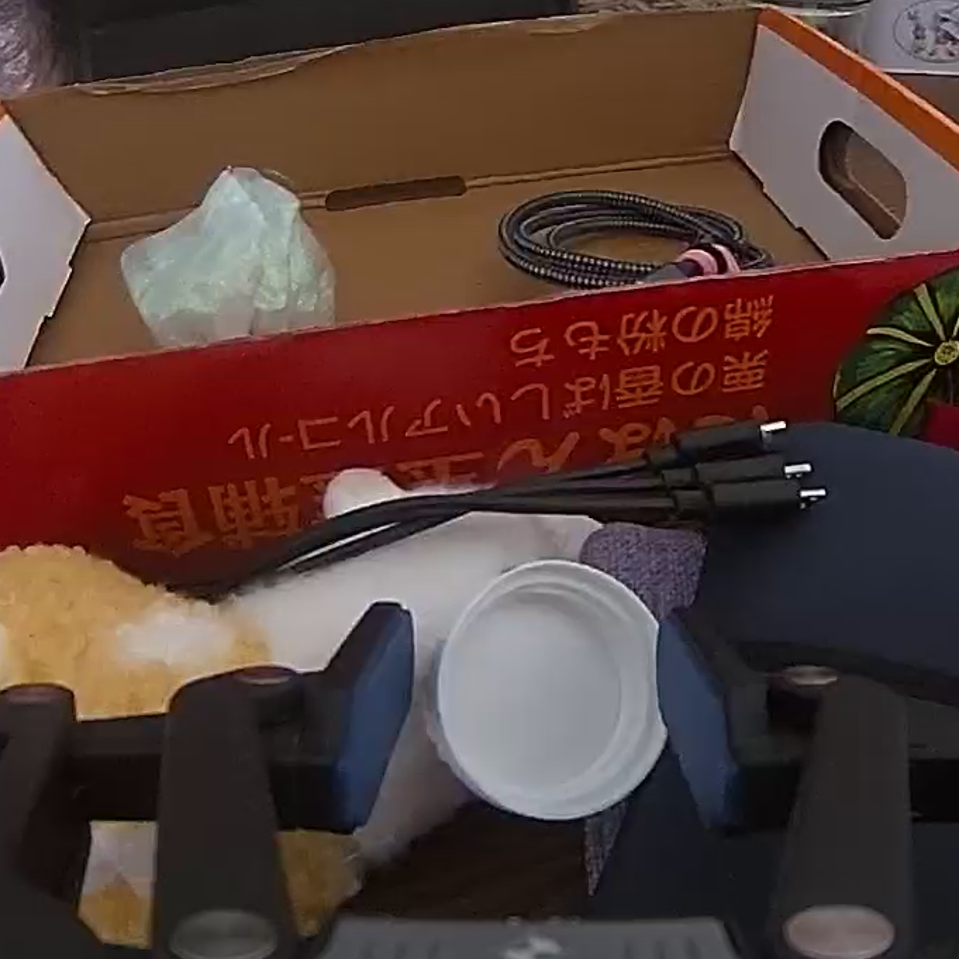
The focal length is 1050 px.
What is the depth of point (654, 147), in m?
0.45
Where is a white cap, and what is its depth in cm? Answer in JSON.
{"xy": [552, 690], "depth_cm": 16.3}
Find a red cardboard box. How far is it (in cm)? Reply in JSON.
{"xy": [404, 402], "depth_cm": 22.8}
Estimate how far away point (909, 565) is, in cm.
18.5
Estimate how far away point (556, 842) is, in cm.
18.9
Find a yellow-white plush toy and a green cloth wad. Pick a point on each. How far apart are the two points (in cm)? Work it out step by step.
Yellow-white plush toy: pixel (52, 627), depth ≈ 16.8 cm
Green cloth wad: pixel (228, 275), depth ≈ 29.3 cm
Difference across the image ≈ 7.3 cm
Depth difference = 29.3 − 16.8 = 12.5 cm
Distance = √(difference across the image² + depth difference²) = √(7.3² + 12.5²) = 14.5 cm
